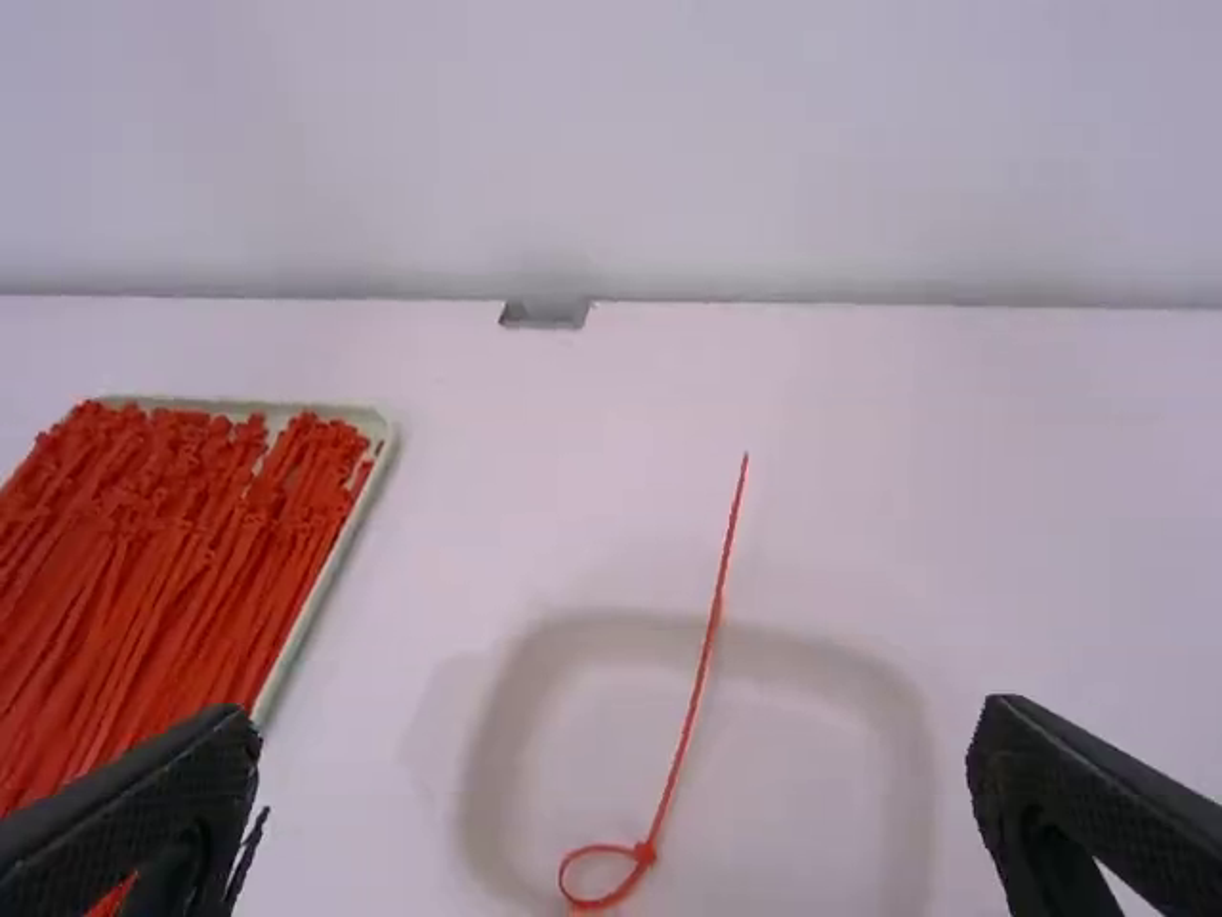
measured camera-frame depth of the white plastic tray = 490 millimetres
